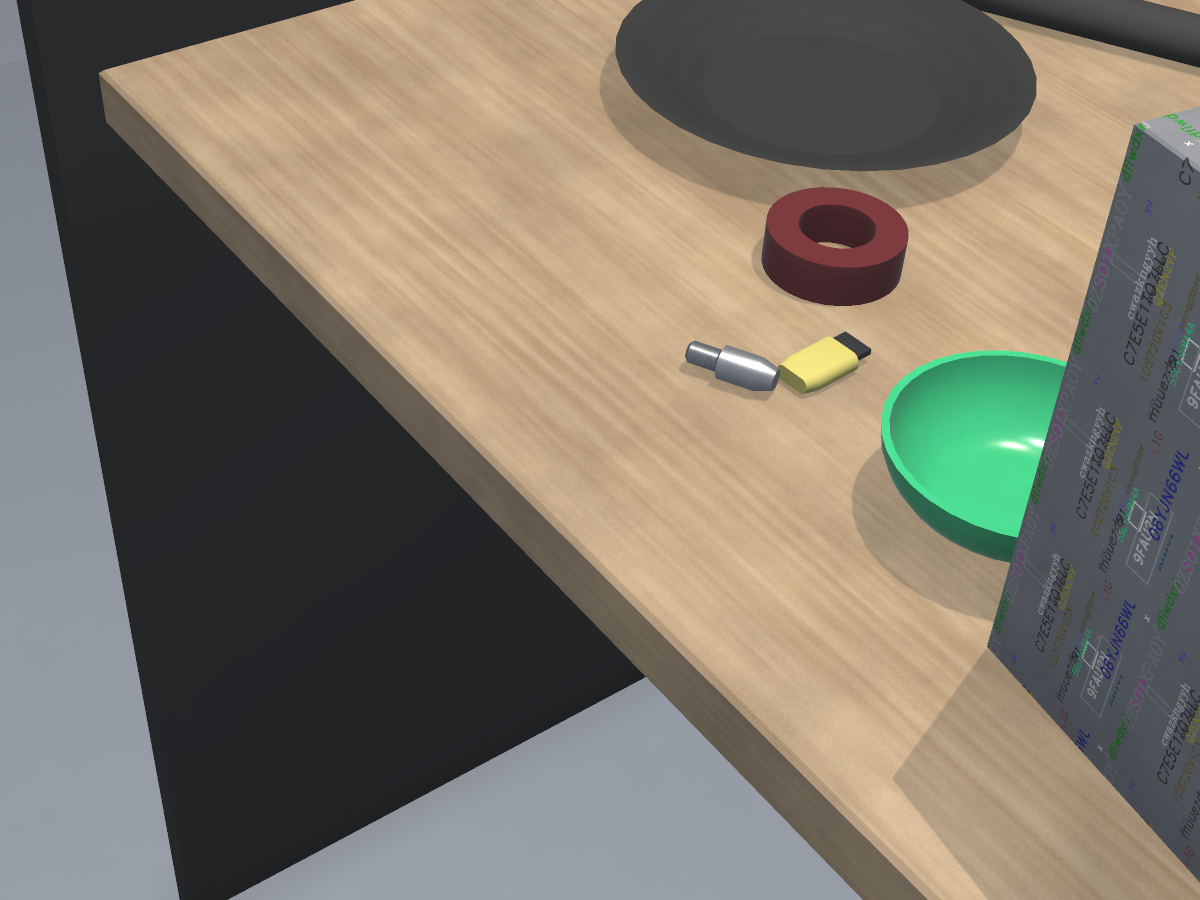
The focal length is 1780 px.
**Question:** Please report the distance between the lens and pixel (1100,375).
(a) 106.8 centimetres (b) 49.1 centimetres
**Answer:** b

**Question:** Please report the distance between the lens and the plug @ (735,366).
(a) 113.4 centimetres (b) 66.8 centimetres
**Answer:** b

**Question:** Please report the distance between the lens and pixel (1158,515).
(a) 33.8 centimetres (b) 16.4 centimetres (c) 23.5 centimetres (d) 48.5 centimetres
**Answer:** d

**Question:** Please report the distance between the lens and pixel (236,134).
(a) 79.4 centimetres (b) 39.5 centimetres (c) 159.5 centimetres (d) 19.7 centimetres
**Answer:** a

